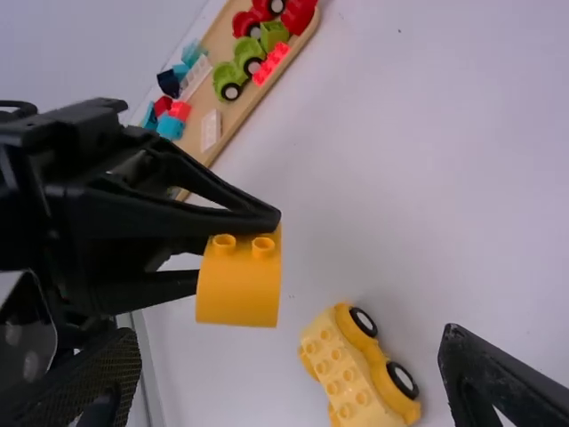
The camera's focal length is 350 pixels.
To centre the car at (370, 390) by extending the frame, which side should I extend, right or left?
Options: left | right
-> right
With zero at the image's left edge, would a horizontal ruler reading at the car exceed one at the block at (237, 293)?
Options: no | yes
-> yes
If two balls were rolled at equal speed straight from the camera, one to the block at (237, 293) and one to the car, which object would be hit first, the block at (237, 293) or the car?
Options: the block | the car
-> the block
Cutting away the image from the top down, is the car gone before the block at (237, 293)?
Options: no | yes
-> no
Stretching a string straight from the camera to each, which of the car or the block at (237, 293) needs less string?
Options: the car | the block
-> the block
